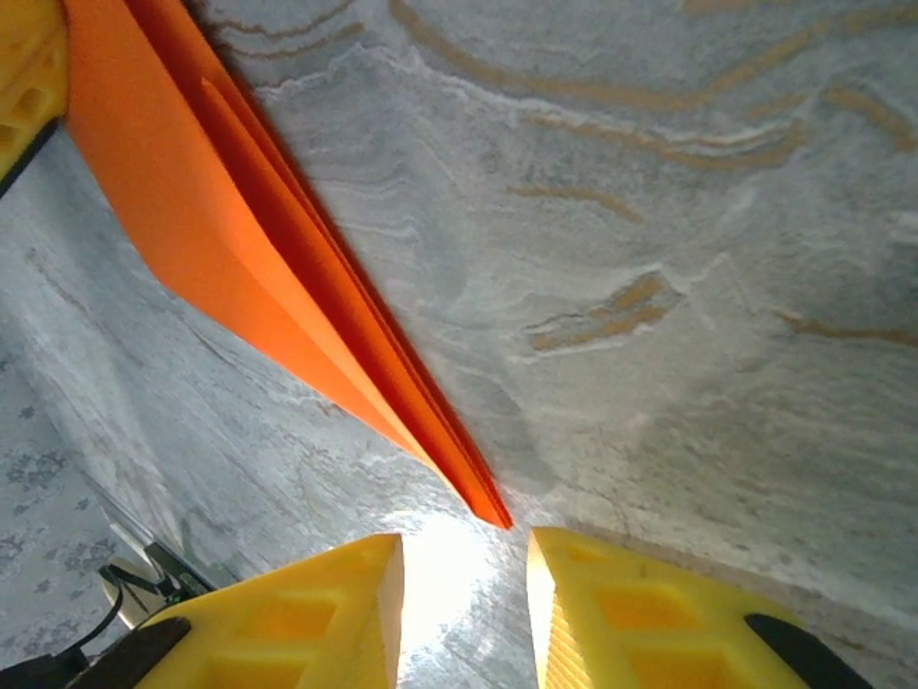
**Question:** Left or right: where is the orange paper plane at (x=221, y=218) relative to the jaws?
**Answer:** Left.

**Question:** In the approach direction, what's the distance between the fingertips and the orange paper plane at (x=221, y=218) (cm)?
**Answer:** 5.7 cm.

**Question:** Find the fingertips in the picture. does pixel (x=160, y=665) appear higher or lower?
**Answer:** Lower.

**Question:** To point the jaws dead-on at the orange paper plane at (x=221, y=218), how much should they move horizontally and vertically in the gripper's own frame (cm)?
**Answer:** Left: 5.5 cm; up: 4.4 cm.

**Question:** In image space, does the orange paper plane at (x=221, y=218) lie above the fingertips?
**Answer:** Yes.

